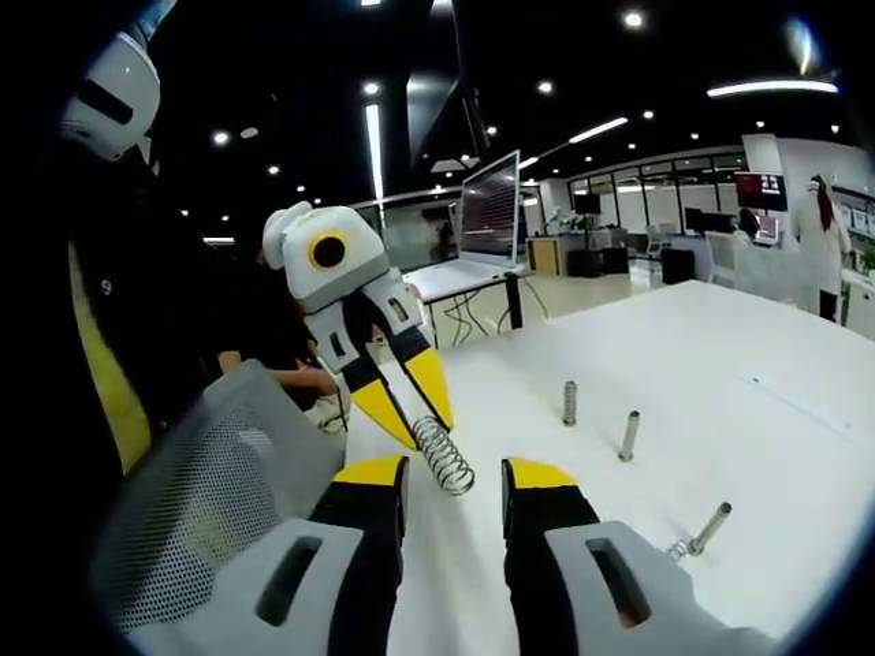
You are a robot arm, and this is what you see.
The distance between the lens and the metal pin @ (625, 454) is 23.9 cm.
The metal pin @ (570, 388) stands 5.4 cm high.
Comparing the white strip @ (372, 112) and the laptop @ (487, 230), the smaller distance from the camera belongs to the laptop.
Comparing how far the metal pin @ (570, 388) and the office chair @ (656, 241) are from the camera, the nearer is the metal pin.
